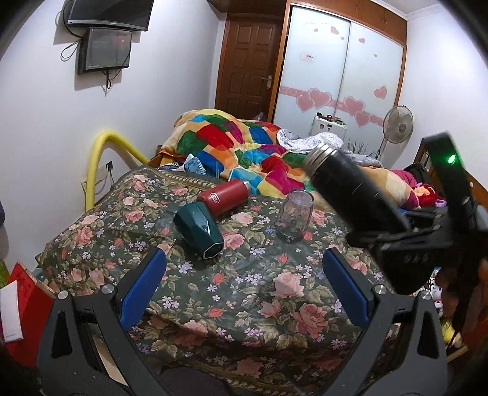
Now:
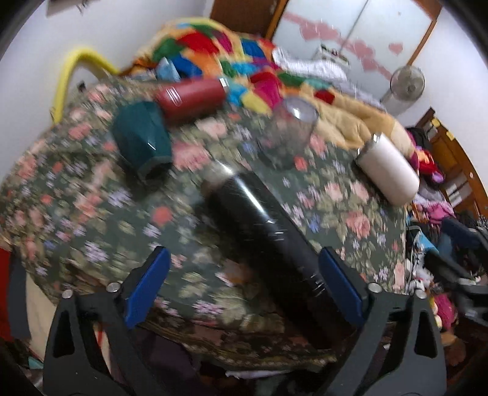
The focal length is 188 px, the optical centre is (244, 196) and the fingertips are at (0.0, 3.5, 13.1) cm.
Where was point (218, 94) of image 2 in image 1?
[244, 195]
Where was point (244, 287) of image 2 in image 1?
[276, 317]
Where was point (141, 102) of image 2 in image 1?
[192, 202]
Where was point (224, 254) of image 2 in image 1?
[261, 298]
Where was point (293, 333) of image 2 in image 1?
[317, 353]
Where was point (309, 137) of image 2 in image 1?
[310, 216]
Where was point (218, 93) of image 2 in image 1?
[244, 193]
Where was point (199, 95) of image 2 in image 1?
[231, 197]
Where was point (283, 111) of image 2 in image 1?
[290, 202]
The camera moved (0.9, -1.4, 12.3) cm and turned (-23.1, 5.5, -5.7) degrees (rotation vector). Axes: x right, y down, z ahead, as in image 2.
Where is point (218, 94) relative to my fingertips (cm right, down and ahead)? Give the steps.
Match in image 1: (244, 195)
Lens distortion: too large to triangulate
Depth ≈ 26.5 cm
Right of the camera ≈ -4.2 cm
Down from the camera ≈ -16.1 cm
From the fingertips = (right, down, depth) - fingertips = (-4.2, -16.1, 26.5) - (0.0, 3.5, 13.1) = (-4.2, -19.6, 13.4) cm
Would closing now pinch that exact spot? no
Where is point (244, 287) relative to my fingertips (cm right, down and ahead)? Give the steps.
Match in image 1: (276, 317)
Lens distortion: too large to triangulate
Depth ≈ 17.7 cm
Right of the camera ≈ 0.0 cm
Down from the camera ≈ 9.4 cm
From the fingertips = (right, down, depth) - fingertips = (0.0, 9.4, 17.7) - (0.0, 3.5, 13.1) = (0.0, 5.9, 4.6) cm
Would closing now pinch that exact spot? no
